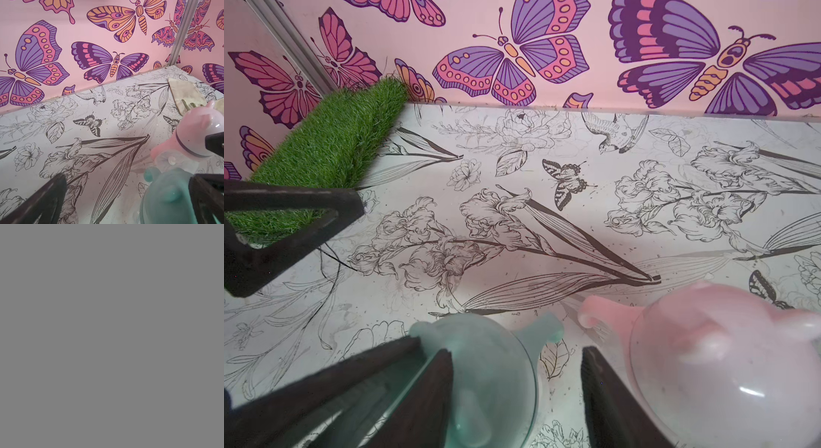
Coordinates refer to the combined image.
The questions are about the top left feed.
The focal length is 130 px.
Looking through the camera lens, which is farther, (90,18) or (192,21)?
(192,21)

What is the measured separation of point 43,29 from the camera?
14.49 inches

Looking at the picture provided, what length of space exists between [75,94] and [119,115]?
0.18 metres

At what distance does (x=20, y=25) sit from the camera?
34.3 centimetres

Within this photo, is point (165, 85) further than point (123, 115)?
Yes

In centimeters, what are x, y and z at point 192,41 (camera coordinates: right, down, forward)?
(42.1, -34.6, 60.3)

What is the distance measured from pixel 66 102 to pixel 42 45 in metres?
0.17

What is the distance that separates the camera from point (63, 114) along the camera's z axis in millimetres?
413

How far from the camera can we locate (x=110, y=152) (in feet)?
1.07

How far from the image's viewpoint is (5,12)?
0.32 m

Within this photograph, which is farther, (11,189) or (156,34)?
(156,34)

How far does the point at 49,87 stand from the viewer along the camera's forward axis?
466 millimetres

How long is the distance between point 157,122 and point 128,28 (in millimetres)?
359

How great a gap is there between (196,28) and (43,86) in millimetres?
722

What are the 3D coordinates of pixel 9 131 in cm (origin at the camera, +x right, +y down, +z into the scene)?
(-26.3, 4.9, 36.8)

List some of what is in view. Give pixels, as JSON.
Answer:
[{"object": "teal cap", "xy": [164, 198]}]

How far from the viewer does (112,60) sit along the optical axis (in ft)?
1.75

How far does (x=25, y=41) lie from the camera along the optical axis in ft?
1.20
